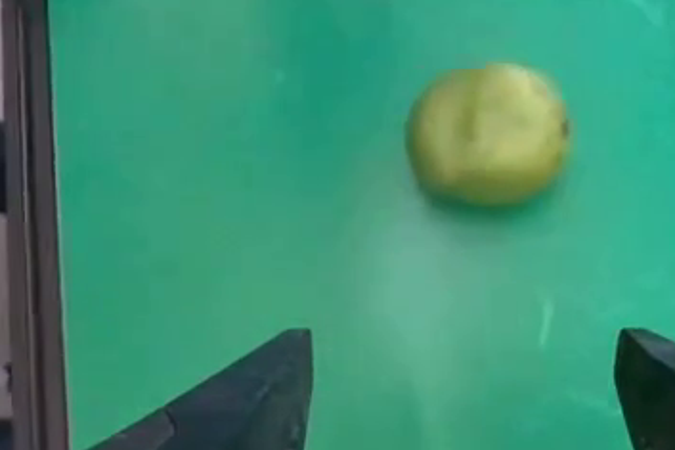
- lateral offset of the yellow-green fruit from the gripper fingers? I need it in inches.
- 0.4 inches to the right
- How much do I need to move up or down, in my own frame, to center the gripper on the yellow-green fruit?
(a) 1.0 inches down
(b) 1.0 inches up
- b
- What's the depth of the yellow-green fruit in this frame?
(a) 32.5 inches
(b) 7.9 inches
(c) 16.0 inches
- b
